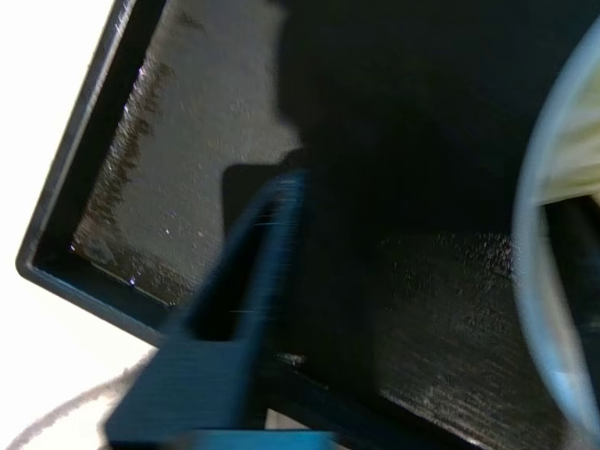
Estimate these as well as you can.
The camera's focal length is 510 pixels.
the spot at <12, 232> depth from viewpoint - 17.3 centimetres
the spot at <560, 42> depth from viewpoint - 12.4 centimetres
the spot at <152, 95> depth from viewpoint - 15.6 centimetres
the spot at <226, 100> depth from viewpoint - 15.1 centimetres
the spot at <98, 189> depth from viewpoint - 16.7 centimetres
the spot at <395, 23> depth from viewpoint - 13.4 centimetres
